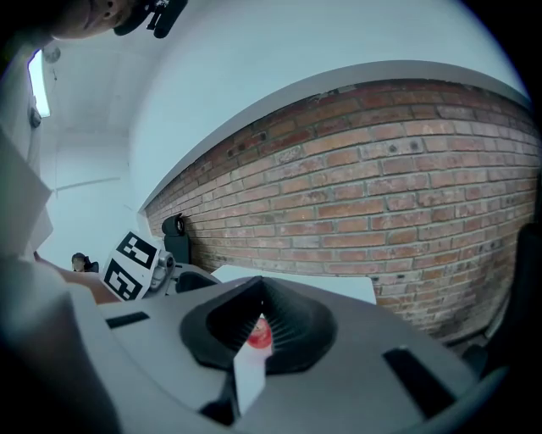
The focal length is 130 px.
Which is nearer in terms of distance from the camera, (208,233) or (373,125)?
(373,125)

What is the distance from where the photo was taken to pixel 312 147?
40.2 cm

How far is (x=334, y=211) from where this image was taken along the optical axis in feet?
1.366

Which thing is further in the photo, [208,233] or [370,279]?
[208,233]

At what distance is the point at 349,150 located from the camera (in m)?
0.349

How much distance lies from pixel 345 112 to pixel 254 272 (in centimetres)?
77.9

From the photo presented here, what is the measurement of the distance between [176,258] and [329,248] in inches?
39.96

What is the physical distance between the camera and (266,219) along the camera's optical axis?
1.817 feet

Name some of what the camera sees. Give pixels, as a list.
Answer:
- apple (261, 335)

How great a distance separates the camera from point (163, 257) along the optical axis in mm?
157

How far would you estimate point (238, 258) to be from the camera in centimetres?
69.9

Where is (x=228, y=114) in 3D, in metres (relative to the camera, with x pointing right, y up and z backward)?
(-0.144, 0.353, -0.368)

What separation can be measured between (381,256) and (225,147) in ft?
2.652

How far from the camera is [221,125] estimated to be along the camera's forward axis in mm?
398

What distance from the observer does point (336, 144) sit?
36.2cm

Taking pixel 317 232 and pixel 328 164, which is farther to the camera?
pixel 317 232

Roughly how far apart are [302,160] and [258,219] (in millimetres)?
309

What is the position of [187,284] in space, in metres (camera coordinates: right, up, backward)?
(-0.149, -0.125, -0.194)
